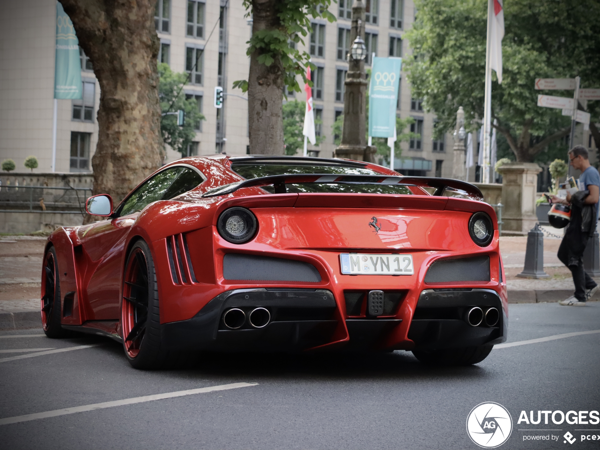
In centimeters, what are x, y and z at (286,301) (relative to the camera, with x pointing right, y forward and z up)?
(-7, 444, -40)

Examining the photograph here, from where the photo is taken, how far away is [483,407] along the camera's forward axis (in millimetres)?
4193

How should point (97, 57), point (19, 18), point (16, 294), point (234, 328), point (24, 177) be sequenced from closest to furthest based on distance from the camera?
point (234, 328) < point (16, 294) < point (97, 57) < point (24, 177) < point (19, 18)

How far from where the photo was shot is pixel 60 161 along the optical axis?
57.6m

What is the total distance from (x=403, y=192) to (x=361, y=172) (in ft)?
1.49

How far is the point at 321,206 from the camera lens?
4.59m

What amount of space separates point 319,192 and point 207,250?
714 mm

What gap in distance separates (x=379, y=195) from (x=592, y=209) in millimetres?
6147

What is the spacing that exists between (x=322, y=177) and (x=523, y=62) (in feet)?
133

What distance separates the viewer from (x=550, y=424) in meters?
3.90

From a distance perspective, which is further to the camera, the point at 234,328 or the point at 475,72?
the point at 475,72

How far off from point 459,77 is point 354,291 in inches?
1674

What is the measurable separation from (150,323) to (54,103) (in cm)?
5151

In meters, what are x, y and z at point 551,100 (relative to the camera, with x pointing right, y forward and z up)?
(5.58, 18.85, 2.76)

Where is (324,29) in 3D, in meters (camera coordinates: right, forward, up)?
(2.00, 70.44, 16.23)

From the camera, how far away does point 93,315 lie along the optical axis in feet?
19.7

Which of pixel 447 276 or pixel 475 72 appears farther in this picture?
pixel 475 72

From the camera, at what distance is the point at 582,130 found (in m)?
61.8

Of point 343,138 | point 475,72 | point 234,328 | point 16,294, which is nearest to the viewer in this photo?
point 234,328

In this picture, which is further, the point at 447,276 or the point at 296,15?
the point at 296,15

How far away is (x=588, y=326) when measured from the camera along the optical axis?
8.10 metres

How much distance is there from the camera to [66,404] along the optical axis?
414cm

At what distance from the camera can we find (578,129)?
58371 mm
